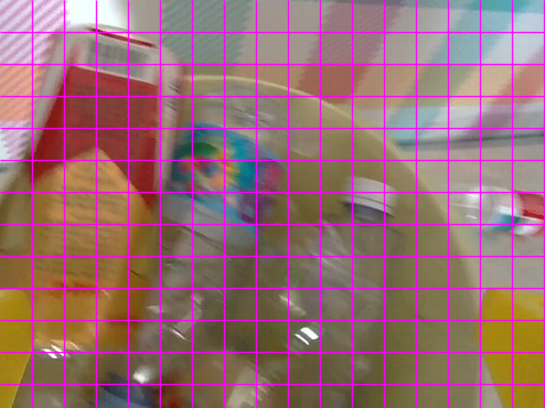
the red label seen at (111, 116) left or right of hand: left
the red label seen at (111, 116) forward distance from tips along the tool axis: 113 millimeters
